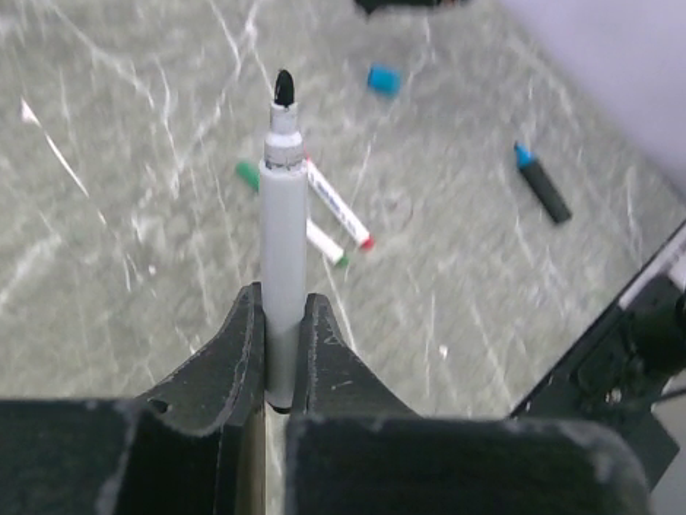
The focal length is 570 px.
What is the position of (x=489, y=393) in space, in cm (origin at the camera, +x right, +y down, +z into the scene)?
(12.1, 11.2, 48.4)

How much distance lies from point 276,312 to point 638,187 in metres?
0.682

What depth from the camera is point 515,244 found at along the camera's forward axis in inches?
22.44

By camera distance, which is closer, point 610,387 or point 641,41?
point 610,387

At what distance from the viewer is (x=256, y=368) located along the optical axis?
9.6 centimetres

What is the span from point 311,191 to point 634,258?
370mm

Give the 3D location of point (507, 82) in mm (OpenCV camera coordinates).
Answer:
(195, -209, 681)

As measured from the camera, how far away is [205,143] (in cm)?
48.2

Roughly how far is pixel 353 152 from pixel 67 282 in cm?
27.8

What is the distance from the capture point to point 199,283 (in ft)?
1.399

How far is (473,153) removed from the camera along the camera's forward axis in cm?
60.3

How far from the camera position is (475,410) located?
47.2cm

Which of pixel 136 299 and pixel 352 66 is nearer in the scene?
pixel 136 299

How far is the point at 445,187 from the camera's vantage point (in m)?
0.567

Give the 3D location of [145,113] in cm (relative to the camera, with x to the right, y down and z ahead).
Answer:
(-16.7, -12.2, 47.1)

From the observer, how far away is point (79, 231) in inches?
16.04

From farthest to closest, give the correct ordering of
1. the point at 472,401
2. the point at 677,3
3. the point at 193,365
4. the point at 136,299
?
the point at 677,3 > the point at 472,401 > the point at 136,299 > the point at 193,365

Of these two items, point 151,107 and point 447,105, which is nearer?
point 151,107

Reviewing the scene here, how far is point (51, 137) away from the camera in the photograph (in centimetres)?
42.9

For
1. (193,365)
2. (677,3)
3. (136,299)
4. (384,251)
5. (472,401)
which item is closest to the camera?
(193,365)

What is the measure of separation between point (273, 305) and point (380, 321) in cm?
35.9

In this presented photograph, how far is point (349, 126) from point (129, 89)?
0.205 meters

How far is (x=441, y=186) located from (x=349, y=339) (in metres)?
0.197
